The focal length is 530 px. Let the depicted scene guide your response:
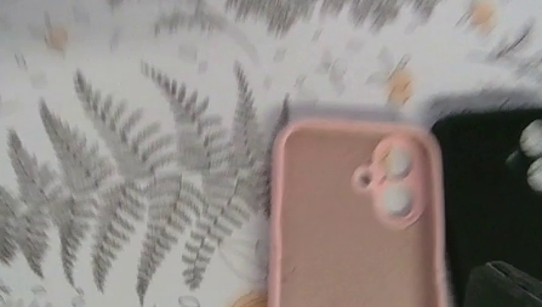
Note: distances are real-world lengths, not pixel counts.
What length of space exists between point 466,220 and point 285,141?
92 mm

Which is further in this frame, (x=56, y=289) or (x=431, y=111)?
(x=431, y=111)

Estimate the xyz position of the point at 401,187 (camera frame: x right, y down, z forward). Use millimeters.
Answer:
(60, 15, 257)

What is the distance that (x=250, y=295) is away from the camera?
0.235 metres

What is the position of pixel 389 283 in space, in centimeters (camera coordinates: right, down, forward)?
(5.3, 5.8, 25.1)

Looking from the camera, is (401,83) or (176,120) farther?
(401,83)

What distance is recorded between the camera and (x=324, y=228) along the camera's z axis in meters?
0.245

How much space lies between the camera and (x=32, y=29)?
0.220 metres

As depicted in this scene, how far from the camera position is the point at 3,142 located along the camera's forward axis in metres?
0.213

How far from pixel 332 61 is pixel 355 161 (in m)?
0.049

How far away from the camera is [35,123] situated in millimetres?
217

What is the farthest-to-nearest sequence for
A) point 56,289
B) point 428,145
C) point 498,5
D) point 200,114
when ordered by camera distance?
point 498,5 > point 428,145 > point 200,114 > point 56,289

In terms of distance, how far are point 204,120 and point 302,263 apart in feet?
0.252

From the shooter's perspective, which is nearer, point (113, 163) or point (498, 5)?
point (113, 163)

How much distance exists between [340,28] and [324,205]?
0.085 metres

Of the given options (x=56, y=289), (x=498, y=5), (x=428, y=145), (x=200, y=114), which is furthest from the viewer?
(x=498, y=5)

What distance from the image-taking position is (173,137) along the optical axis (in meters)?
0.232

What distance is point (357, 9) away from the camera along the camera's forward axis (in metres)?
0.260

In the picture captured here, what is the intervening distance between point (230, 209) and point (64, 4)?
4.69 inches

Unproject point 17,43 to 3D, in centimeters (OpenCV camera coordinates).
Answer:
(-11.2, -4.8, 21.7)

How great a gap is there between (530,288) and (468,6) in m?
0.223

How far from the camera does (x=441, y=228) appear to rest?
0.839 feet

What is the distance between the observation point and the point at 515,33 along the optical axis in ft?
0.923
